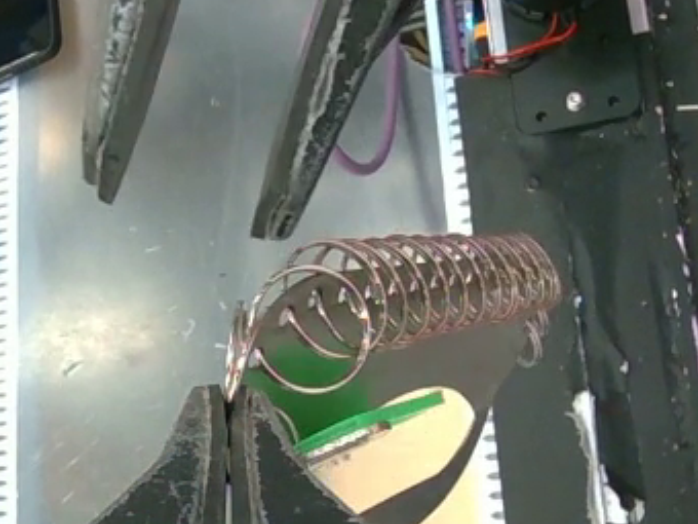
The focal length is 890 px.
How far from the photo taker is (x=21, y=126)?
2.277ft

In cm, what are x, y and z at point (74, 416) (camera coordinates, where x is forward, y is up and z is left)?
(62.0, -11.2, 20.0)

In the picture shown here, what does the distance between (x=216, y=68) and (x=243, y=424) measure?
54.9cm

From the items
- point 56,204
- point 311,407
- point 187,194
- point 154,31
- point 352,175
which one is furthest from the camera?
point 56,204

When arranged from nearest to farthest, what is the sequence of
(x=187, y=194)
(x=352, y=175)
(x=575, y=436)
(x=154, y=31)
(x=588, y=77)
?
(x=154, y=31)
(x=575, y=436)
(x=588, y=77)
(x=352, y=175)
(x=187, y=194)

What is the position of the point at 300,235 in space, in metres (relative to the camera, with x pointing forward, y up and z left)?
(0.588, 0.017, 0.034)

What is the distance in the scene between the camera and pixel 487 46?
57.4cm

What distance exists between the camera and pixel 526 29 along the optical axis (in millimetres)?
557

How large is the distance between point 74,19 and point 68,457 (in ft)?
1.135

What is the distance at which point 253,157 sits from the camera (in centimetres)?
61.2

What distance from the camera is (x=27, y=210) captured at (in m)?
0.674

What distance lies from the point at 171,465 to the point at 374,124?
0.498m

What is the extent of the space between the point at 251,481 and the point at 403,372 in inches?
3.05

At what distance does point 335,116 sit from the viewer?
4.17 inches

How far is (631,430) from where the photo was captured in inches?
19.51

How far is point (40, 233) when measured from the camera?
66.5cm

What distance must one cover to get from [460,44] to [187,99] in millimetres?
199

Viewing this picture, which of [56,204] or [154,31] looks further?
[56,204]

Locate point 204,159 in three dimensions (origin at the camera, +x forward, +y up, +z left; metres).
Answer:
(0.627, 0.073, 0.105)

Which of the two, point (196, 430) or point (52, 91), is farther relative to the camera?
point (52, 91)

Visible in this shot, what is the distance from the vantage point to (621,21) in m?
0.541

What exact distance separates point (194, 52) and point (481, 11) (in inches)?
8.20

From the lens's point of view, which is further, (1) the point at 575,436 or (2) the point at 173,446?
(1) the point at 575,436
